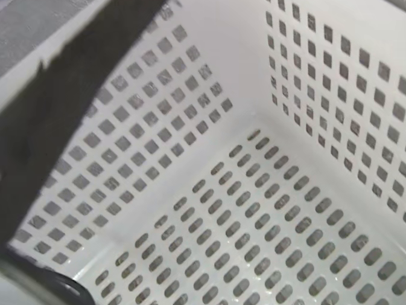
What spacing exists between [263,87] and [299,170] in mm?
53

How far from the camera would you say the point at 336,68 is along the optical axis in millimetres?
179

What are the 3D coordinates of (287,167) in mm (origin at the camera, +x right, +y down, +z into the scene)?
(53, 8, 243)

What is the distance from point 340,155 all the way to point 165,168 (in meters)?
0.110

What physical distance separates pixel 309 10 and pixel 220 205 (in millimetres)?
125

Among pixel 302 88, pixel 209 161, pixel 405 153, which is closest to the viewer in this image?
pixel 405 153

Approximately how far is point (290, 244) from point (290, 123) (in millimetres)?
69

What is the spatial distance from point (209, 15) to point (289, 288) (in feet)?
0.478

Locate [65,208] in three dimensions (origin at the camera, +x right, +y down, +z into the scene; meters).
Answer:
(-0.076, 0.030, 0.248)

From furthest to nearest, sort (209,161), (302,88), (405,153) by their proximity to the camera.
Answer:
(209,161) → (302,88) → (405,153)

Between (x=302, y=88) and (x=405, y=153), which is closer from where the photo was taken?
(x=405, y=153)

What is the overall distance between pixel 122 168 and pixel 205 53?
0.264 feet

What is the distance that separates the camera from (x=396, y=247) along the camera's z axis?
0.649 feet

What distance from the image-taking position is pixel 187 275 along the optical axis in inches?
9.52

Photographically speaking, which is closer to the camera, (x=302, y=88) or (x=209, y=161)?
(x=302, y=88)

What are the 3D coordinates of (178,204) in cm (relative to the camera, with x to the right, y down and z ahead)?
(-1.3, 3.1, 26.6)

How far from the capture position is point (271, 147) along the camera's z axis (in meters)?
0.254

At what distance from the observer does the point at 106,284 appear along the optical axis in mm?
259

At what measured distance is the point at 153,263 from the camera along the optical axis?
253 mm

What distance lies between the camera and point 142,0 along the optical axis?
10.6 centimetres

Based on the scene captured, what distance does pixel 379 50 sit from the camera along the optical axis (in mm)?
148

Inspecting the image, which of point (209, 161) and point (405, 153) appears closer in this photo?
point (405, 153)

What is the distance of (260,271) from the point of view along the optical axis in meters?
0.226
